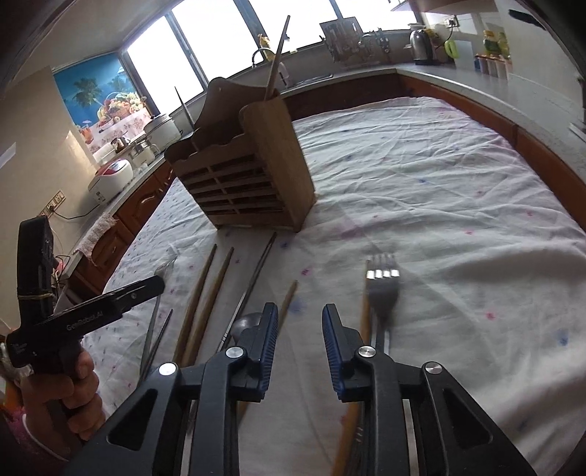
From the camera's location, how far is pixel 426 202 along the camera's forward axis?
20.1 cm

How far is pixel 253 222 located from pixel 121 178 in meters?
1.351

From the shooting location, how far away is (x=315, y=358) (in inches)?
5.70

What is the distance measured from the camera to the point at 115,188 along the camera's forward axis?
1016mm

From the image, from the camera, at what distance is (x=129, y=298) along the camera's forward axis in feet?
0.490

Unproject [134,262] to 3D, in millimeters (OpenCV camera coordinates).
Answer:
(-329, 22, 369)

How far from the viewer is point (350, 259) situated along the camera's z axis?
0.632 ft

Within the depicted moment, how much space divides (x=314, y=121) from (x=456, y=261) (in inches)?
18.28

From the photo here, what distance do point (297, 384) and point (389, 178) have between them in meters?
0.239

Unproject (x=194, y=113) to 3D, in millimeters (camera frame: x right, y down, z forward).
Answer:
(-965, -1291, 1662)

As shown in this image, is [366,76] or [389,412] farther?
[366,76]

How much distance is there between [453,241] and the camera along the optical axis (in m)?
0.159

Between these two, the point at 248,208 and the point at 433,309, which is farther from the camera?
the point at 248,208

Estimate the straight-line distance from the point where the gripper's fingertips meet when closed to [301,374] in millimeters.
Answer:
50

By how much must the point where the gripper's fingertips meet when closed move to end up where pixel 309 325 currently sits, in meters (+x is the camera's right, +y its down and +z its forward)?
(0.008, 0.020, 0.035)

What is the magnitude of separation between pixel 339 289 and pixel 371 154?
0.744ft

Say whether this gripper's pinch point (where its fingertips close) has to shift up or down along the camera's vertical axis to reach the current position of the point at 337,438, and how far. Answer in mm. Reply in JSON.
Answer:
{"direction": "down", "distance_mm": 77}

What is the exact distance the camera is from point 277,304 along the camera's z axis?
0.189 m

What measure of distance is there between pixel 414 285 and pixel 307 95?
48.07 inches

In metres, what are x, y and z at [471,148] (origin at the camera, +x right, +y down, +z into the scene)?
(0.253, -0.150, 0.229)

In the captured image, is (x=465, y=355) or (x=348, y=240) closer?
(x=465, y=355)

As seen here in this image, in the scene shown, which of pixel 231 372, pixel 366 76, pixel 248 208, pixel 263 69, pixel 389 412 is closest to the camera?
pixel 389 412

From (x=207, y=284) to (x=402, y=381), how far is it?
0.228 meters

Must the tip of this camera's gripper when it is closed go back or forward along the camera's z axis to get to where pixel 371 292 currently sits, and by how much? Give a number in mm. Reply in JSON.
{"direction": "forward", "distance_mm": 21}

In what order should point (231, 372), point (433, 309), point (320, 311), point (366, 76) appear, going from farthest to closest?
point (366, 76)
point (320, 311)
point (433, 309)
point (231, 372)

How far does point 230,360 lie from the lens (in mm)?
69

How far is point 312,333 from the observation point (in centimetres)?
15.9
